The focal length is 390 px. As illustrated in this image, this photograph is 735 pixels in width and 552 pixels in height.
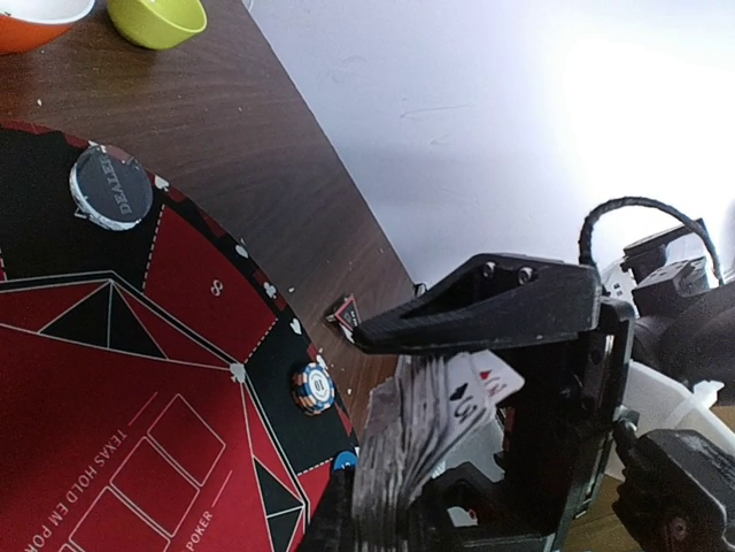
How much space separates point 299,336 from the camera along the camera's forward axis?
340mm

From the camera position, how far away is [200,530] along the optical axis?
170mm

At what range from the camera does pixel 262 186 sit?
392mm

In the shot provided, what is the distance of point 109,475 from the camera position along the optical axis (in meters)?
0.142

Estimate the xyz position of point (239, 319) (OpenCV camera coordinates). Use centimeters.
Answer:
(-10.6, 2.4, 28.0)

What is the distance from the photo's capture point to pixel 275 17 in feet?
2.033

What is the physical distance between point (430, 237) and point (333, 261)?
32.4 centimetres

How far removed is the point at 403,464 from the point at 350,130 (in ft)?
2.280

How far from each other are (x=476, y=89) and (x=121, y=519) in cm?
73.9

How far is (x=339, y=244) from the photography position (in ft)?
1.672

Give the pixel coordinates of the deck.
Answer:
(419, 431)

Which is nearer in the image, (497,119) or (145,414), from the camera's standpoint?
(145,414)

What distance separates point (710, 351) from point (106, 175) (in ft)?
1.143

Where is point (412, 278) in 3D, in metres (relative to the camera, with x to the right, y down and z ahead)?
(0.069, -0.018, 0.790)

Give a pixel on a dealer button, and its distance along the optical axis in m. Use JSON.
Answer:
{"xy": [110, 190], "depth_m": 0.199}

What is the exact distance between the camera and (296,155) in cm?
50.3

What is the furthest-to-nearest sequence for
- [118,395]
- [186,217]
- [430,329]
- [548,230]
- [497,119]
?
[548,230], [497,119], [186,217], [118,395], [430,329]

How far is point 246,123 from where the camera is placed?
0.410 m

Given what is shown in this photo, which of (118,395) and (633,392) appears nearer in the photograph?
(633,392)
